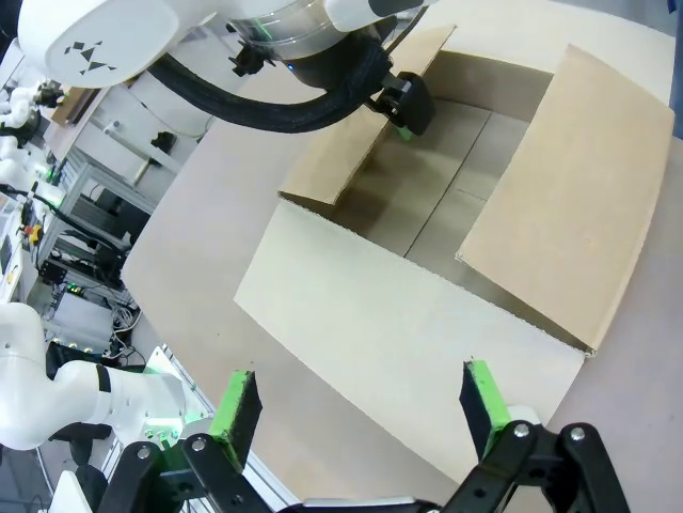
the point at column 294, row 21 depth (from camera) ... 18 centimeters
nearest pick (the point at column 280, row 98, the point at column 507, row 26) ... the point at column 507, row 26
the point at column 524, row 488 depth ... 29 centimeters
distance the point at column 507, row 26 to the point at column 524, row 488 ... 54 centimeters
true distance the point at column 302, row 216 to the point at column 540, row 280 ... 24 centimeters
range to the point at column 294, row 337 ... 37 centimeters
